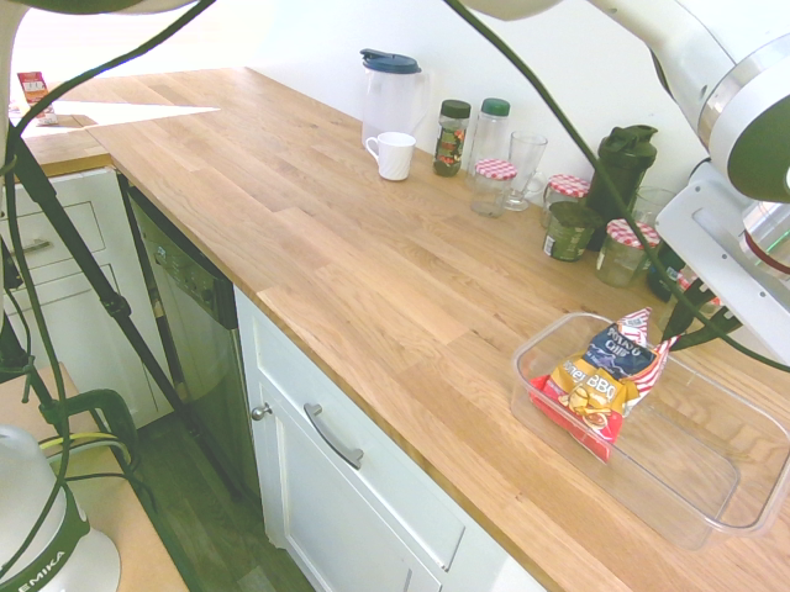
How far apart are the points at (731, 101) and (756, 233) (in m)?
0.135
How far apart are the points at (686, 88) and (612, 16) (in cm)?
7.3
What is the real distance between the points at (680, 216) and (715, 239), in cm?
4.1
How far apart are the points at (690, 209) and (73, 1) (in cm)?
48.7
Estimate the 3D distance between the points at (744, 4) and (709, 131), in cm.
8.6
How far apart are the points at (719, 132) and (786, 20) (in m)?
0.072
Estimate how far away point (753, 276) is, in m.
0.410
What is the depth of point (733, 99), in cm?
29.2
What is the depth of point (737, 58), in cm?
29.9
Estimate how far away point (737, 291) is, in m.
0.425
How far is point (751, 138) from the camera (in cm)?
28.0
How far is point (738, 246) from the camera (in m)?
0.419
